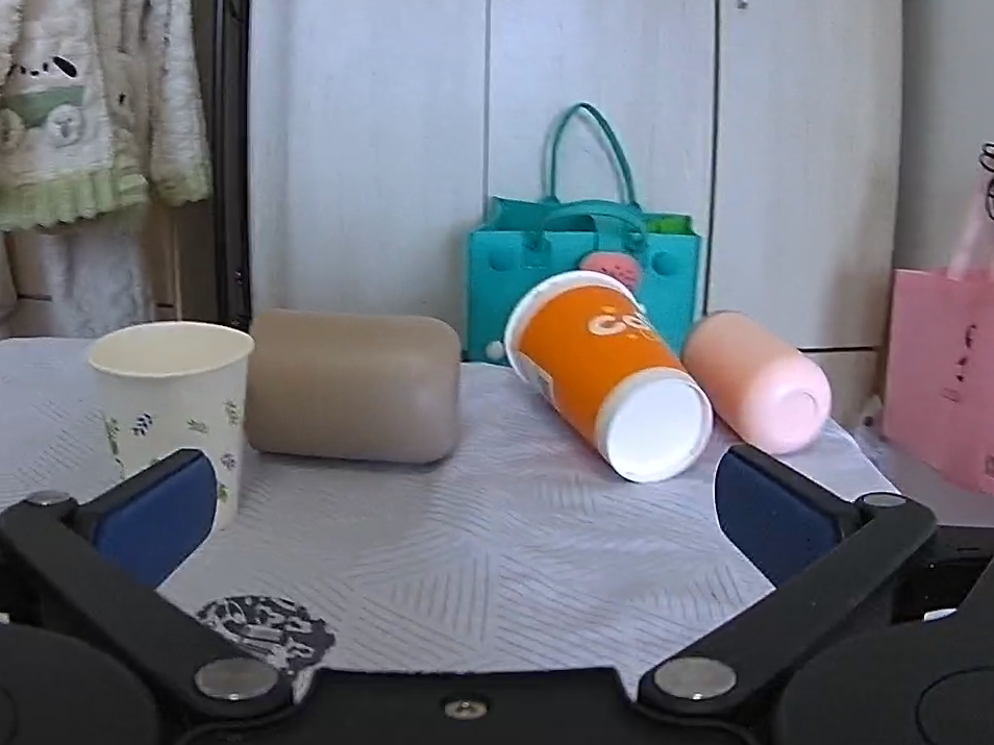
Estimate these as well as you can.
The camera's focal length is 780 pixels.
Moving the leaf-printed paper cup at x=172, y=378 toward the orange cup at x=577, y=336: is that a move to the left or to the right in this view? Right
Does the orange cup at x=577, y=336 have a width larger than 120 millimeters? No
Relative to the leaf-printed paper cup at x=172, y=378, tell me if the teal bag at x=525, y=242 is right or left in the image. Right
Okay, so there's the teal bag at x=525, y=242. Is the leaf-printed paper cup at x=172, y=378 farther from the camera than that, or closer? Closer
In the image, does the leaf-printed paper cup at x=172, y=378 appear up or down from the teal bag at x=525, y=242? Down
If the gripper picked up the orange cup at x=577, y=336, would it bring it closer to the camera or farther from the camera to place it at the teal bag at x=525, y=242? Farther
